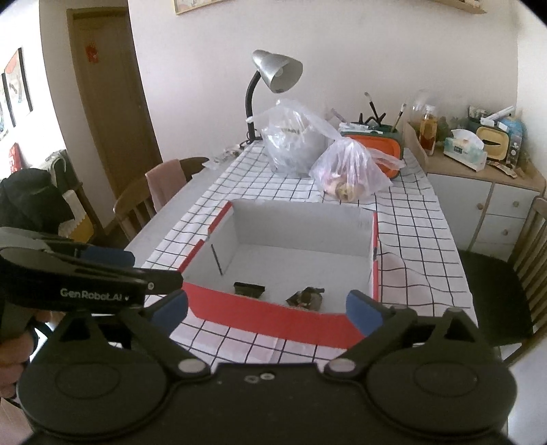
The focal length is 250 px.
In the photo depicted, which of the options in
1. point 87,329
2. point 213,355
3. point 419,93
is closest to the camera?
point 87,329

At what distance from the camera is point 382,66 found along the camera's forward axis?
77.1cm

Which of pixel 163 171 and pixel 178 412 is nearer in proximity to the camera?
pixel 178 412

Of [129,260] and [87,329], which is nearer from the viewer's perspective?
[87,329]

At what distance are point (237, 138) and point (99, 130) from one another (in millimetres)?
1518

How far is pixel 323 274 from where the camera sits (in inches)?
17.53

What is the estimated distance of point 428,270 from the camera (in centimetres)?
40.8

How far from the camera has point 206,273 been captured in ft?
1.38

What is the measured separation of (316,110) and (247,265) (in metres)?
0.79

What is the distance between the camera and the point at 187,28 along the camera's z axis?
0.83m

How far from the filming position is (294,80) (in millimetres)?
733

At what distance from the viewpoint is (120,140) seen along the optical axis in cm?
198.4

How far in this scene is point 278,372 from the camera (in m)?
0.06

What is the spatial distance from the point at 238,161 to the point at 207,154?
439mm

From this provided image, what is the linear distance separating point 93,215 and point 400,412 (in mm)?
2230

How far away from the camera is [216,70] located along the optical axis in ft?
3.10

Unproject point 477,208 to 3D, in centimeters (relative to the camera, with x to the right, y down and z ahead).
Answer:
(74.2, -8.6, 67.7)

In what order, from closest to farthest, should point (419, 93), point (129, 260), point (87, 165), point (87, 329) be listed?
point (87, 329) → point (129, 260) → point (419, 93) → point (87, 165)

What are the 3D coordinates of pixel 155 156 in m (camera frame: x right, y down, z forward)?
(-1.241, -0.839, 2.522)

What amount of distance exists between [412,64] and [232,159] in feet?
2.72

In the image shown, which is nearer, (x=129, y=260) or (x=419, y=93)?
(x=129, y=260)

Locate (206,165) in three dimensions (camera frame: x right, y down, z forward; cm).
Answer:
(-22.8, -24.7, 90.5)

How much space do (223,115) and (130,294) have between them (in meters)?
1.12
